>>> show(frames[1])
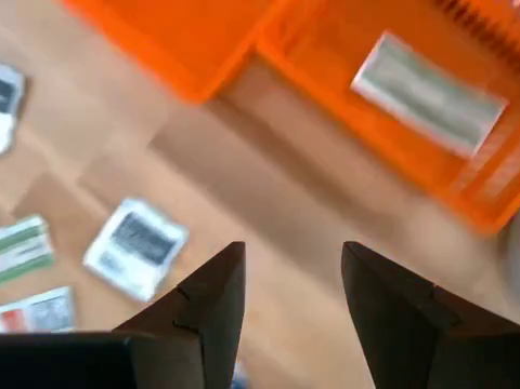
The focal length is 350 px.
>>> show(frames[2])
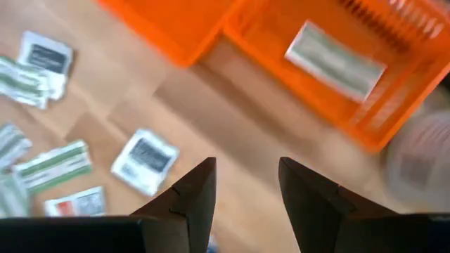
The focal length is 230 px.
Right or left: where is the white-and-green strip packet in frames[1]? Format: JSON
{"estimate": "right"}

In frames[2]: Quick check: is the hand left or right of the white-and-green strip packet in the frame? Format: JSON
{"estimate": "left"}

